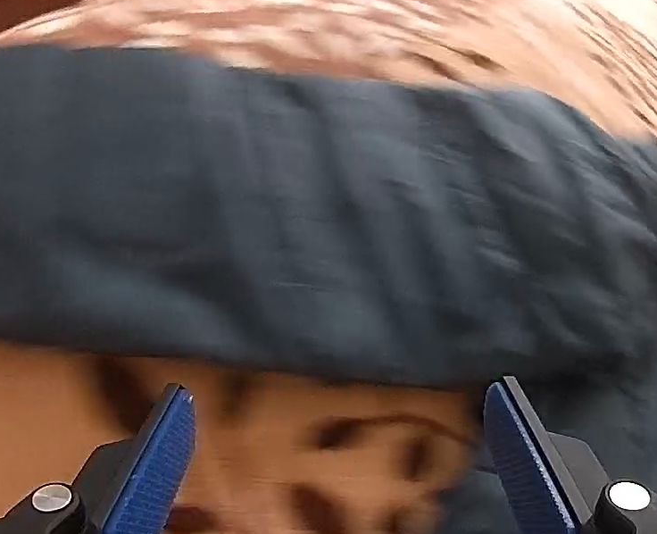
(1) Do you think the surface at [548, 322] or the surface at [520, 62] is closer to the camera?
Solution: The surface at [548, 322].
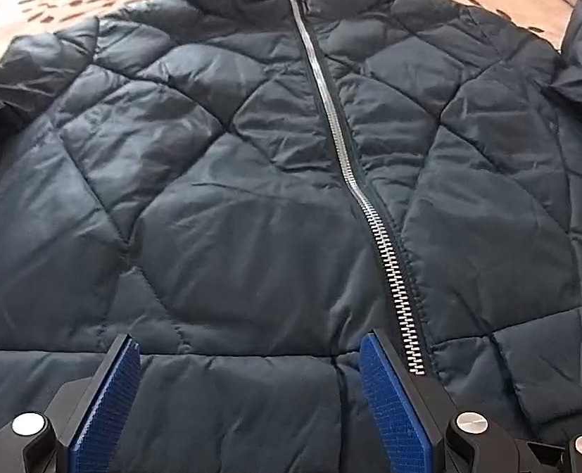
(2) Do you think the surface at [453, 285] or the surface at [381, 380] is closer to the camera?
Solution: The surface at [381, 380].
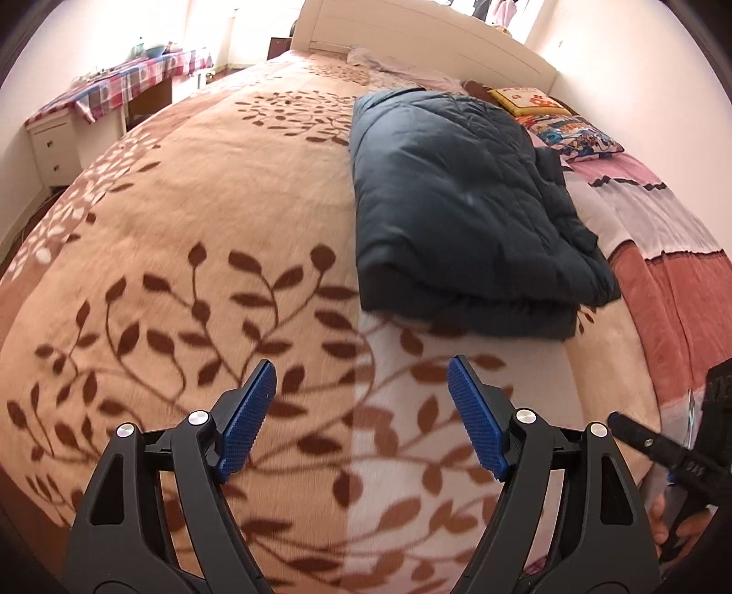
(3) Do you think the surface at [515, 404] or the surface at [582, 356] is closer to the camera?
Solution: The surface at [515, 404].
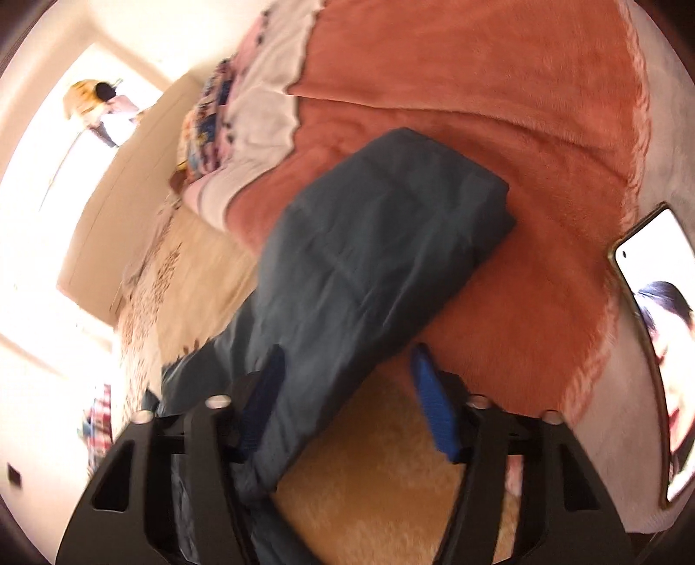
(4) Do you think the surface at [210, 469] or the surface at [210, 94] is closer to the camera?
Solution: The surface at [210, 469].
